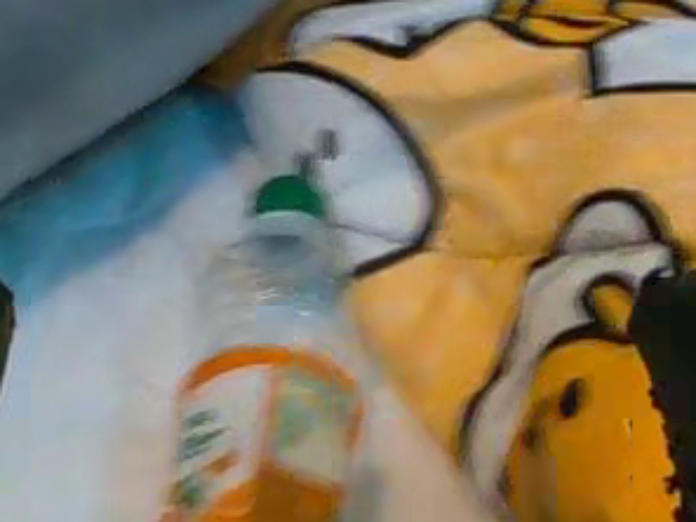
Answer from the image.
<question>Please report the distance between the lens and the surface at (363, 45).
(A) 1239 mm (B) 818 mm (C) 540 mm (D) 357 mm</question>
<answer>(D) 357 mm</answer>
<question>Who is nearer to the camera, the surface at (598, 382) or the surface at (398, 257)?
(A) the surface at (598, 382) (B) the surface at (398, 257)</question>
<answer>(A) the surface at (598, 382)</answer>
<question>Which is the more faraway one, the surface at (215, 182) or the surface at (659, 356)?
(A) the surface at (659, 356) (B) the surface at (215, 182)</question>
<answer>(B) the surface at (215, 182)</answer>
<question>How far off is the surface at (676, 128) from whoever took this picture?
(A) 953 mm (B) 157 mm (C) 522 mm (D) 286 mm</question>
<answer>(D) 286 mm</answer>
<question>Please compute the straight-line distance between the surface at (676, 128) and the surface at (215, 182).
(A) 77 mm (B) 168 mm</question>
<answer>(B) 168 mm</answer>
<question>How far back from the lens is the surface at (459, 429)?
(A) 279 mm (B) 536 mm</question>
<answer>(A) 279 mm</answer>
